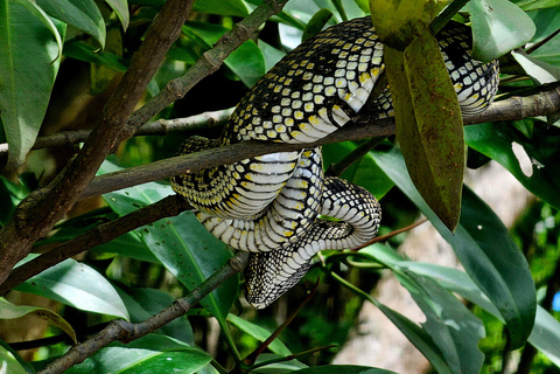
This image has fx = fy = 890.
What's the end-to-end length of the green leaf seen at (429, 125)? Report lengths in centimeters. Digits only.
Answer: 13.0
Test: the green leaf seen at (429, 125) width greater than 10 centimetres?
Answer: no
